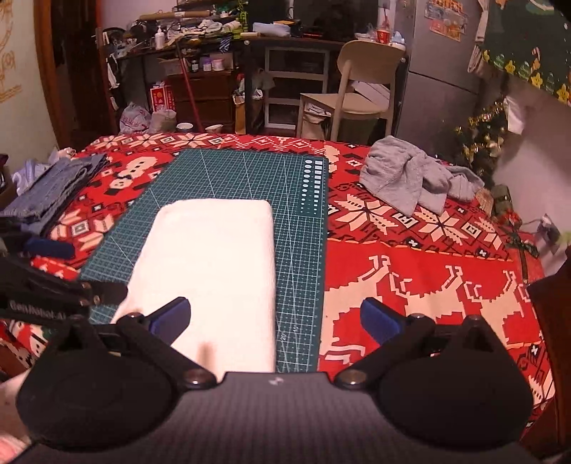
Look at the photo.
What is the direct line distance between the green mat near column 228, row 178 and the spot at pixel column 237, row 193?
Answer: 4.7 cm.
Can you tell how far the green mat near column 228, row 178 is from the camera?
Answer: 43.3 cm.
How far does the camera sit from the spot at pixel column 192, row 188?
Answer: 41.1 cm.
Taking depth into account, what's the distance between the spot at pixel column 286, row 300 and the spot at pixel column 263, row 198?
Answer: 18.0 cm.
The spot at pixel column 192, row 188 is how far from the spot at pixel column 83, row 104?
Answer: 266.7 cm.
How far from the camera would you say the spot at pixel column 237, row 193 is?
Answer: 40.3 cm.
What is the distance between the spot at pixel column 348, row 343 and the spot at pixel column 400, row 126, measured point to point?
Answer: 157.4 cm.
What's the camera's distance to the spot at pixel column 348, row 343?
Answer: 22.5 cm.
